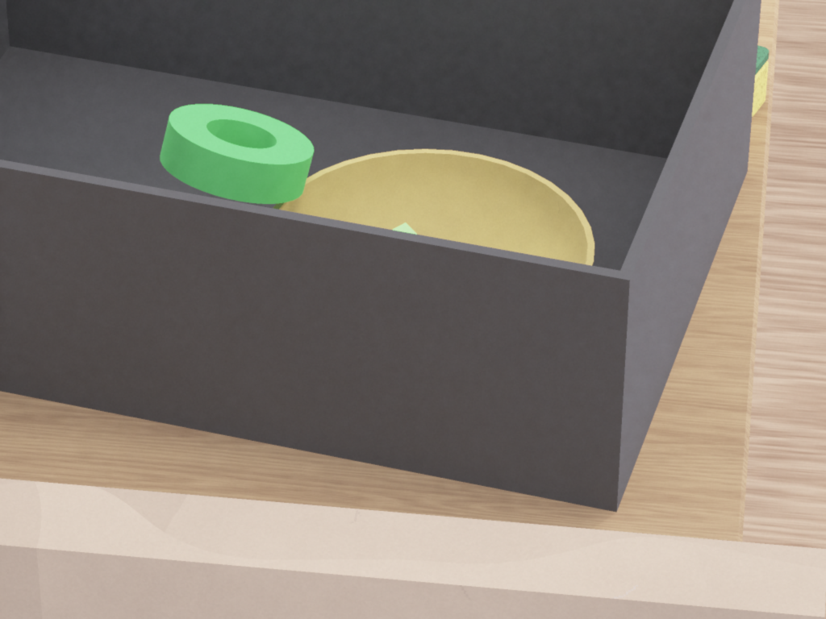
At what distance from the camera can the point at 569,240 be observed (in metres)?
1.457

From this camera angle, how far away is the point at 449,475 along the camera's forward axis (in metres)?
1.373

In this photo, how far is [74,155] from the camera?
5.116 feet

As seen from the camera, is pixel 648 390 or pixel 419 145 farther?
pixel 419 145

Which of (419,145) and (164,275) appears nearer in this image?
(164,275)

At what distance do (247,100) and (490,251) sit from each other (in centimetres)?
32.7

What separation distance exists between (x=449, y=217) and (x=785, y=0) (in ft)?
6.382

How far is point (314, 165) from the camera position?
155.4 centimetres

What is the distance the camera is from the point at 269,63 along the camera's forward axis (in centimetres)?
159.6

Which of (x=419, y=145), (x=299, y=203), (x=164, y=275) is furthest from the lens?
(x=419, y=145)

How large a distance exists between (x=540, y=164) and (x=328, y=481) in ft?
0.818

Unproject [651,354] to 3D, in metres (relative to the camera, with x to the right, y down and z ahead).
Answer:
(0.100, 0.019, 1.372)

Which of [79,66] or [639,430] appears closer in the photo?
[639,430]

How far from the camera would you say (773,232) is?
10.024ft

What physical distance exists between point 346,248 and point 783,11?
6.910 feet

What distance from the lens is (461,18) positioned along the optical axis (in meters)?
1.548

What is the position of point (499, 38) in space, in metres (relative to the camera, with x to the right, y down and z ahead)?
(0.041, -0.128, 1.548)

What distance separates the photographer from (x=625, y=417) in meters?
1.337

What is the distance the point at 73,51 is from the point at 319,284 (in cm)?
34.2

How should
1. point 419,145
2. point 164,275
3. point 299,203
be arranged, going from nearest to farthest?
1. point 164,275
2. point 299,203
3. point 419,145

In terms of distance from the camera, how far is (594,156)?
156.1cm

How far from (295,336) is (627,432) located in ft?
0.468

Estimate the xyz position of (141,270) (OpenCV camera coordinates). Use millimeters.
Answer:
(-112, -16, 1357)
